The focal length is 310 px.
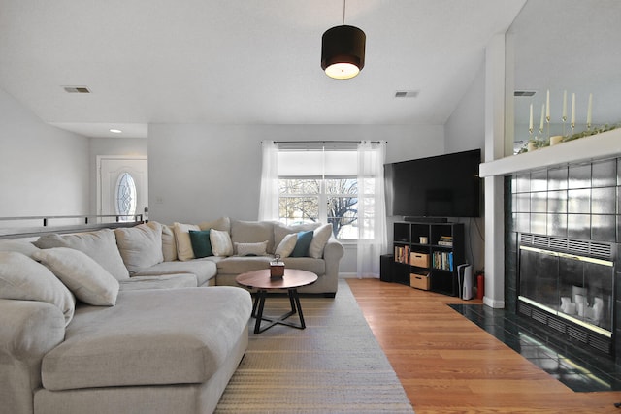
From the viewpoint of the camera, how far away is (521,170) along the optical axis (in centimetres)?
282

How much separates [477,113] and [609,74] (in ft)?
5.37

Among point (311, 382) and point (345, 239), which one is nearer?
point (311, 382)

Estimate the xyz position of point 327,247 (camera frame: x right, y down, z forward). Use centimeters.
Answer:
(21, 50, 376)

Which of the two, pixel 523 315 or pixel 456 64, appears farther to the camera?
pixel 456 64

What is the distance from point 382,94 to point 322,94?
2.66 feet

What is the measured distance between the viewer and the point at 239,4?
2943 mm

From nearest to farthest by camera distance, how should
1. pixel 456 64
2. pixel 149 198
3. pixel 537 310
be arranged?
pixel 537 310 < pixel 456 64 < pixel 149 198

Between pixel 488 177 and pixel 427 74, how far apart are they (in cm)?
147

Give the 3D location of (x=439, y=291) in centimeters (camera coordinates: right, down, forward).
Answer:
(166, 109, 398)

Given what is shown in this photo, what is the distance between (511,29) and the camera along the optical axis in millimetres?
3207

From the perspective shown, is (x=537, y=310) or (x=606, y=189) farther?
(x=537, y=310)

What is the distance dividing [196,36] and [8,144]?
315cm

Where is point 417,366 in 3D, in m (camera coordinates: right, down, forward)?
(0.73, 1.08, 2.09)

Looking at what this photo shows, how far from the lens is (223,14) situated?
3041mm

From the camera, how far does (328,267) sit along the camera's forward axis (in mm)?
3721

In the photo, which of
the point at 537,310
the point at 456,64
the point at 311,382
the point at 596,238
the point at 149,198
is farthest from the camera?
the point at 149,198

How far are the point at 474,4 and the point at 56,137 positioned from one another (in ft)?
19.8

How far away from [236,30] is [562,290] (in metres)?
3.95

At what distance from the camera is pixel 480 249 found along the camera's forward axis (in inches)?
154

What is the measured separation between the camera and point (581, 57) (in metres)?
2.51

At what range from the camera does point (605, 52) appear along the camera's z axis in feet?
7.45

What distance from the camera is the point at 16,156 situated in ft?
14.1
